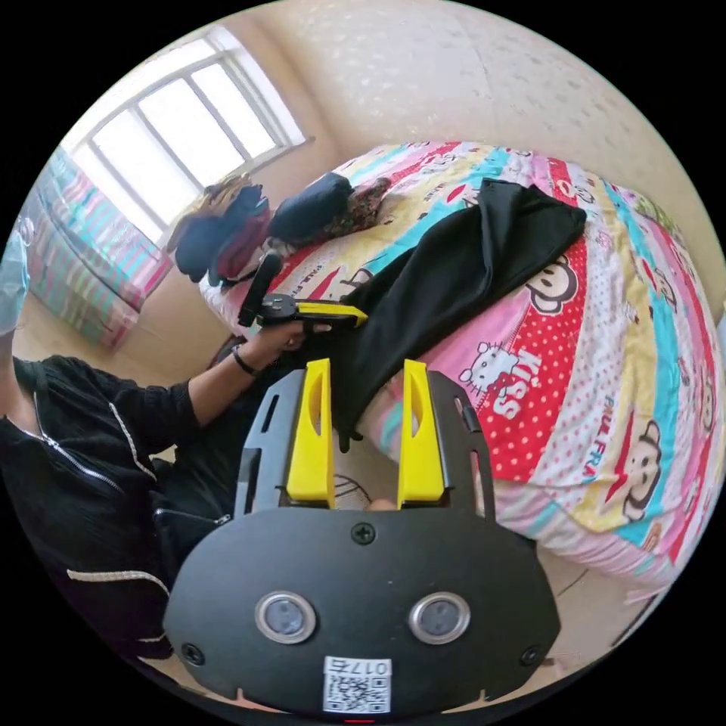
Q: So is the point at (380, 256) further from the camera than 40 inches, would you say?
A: no
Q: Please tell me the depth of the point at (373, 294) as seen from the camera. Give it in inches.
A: From the viewpoint of this photo, the point at (373, 294) is 17 inches away.
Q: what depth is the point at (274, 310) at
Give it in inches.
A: Looking through the camera, the point at (274, 310) is about 13 inches away.
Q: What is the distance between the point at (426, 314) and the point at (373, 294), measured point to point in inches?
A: The vector from the point at (426, 314) to the point at (373, 294) has a length of 5 inches.
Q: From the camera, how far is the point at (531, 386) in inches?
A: The point at (531, 386) has a depth from the camera of 10 inches.
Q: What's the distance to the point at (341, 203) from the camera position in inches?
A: Measured from the camera, the point at (341, 203) is 21 inches away.
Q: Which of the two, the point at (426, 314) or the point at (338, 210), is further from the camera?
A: Between the point at (426, 314) and the point at (338, 210), the greater distance from the camera belongs to the point at (338, 210).
